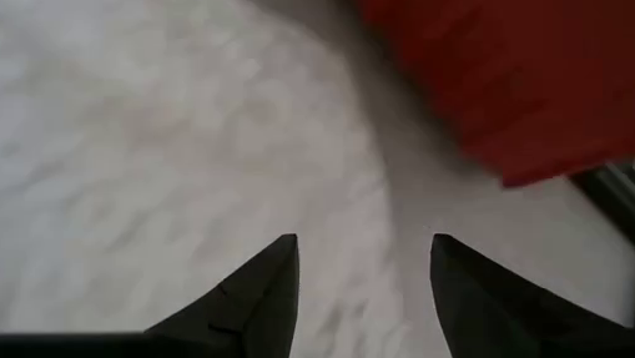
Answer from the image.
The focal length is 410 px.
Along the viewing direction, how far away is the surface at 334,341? approximately 20.2 centimeters
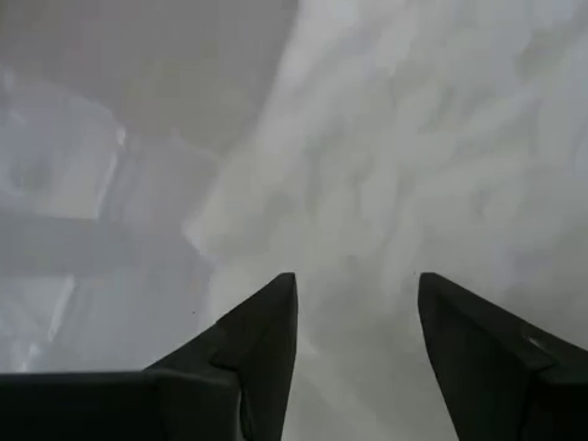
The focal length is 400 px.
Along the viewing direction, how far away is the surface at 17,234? approximately 24.3 centimeters
